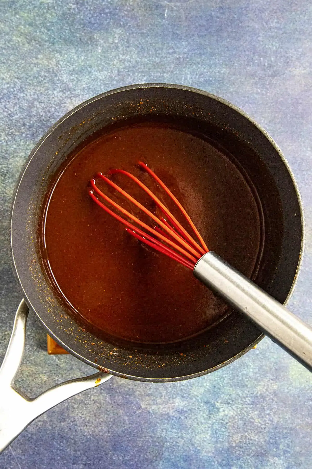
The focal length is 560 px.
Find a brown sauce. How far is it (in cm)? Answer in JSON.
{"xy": [135, 267], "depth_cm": 39.9}
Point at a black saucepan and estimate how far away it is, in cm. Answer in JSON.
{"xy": [251, 163], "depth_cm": 40.8}
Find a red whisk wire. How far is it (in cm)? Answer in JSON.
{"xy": [166, 227], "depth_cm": 36.9}
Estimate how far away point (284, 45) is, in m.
0.430
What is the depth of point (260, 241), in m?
0.419
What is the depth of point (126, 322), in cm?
40.5
